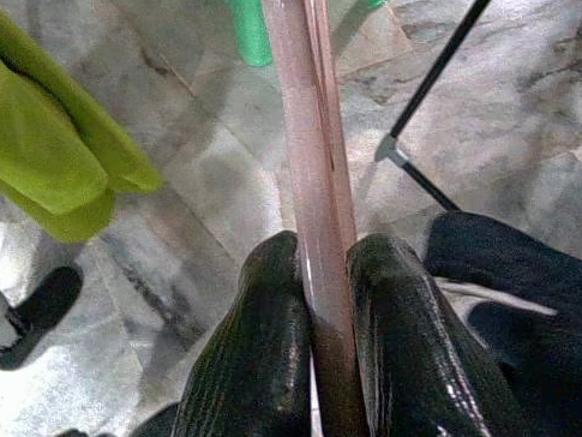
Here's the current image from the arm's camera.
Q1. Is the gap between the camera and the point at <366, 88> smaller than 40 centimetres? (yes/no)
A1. No.

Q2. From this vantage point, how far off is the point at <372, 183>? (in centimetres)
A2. 77.3

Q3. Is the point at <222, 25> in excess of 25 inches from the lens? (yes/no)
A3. Yes.

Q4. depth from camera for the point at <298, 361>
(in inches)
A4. 2.5

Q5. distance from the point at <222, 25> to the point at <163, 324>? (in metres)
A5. 0.533

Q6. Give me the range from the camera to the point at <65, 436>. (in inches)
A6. 17.8

